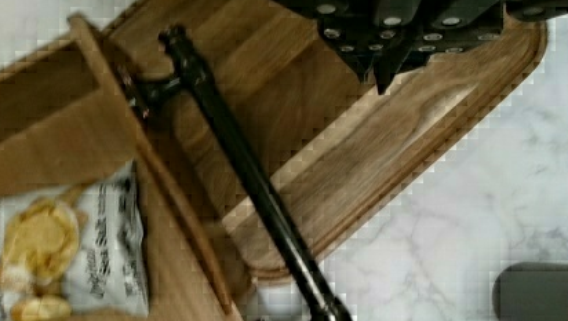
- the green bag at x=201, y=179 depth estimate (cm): not visible
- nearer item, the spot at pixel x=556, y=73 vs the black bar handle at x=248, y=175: black bar handle at x=248, y=175
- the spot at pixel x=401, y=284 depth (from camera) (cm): 39.2
